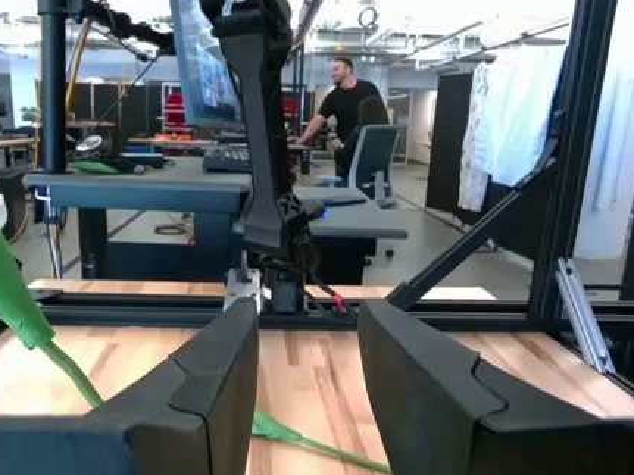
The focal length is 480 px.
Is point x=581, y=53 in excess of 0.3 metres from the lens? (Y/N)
Y
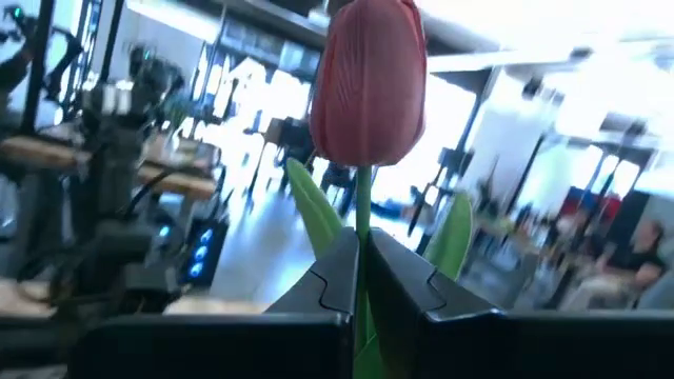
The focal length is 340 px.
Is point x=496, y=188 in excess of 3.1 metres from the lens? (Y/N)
Y
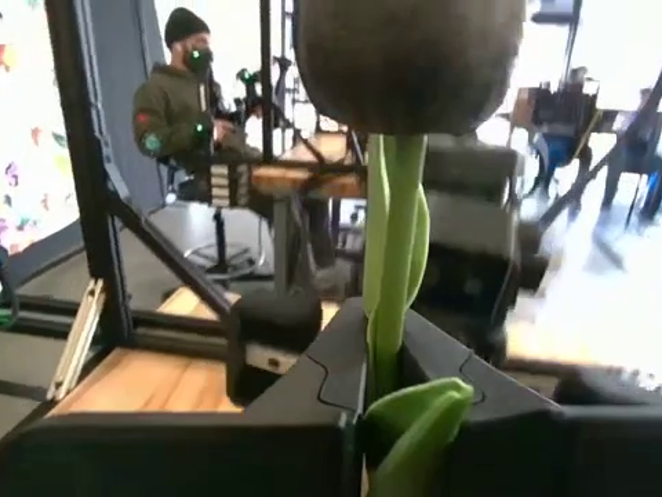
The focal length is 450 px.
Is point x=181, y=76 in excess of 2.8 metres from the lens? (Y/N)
N
